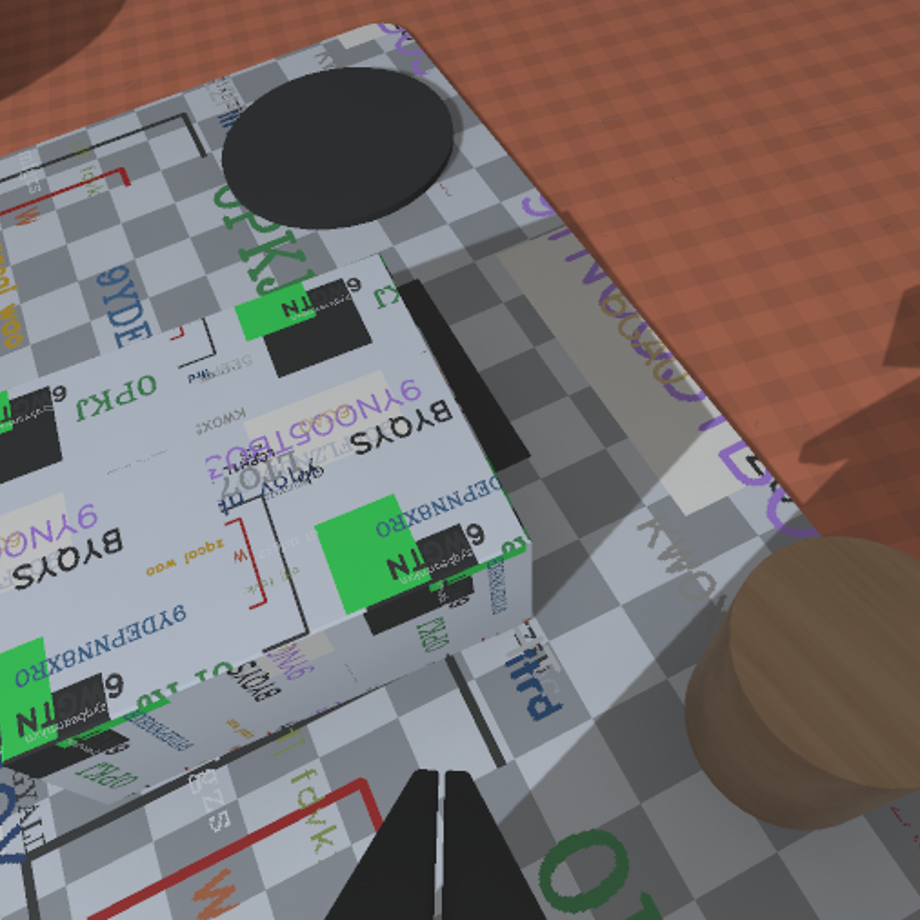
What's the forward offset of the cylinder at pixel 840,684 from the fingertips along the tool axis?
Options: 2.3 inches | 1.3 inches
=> 1.3 inches
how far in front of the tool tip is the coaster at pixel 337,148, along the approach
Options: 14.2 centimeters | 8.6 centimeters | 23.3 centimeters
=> 23.3 centimeters
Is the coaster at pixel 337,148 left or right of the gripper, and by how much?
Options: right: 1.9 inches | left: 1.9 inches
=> left: 1.9 inches
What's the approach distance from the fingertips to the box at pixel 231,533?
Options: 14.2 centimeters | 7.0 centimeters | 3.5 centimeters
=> 7.0 centimeters
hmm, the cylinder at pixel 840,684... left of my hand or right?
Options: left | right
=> right
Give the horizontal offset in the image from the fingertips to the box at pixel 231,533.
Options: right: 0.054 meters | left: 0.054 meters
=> left: 0.054 meters
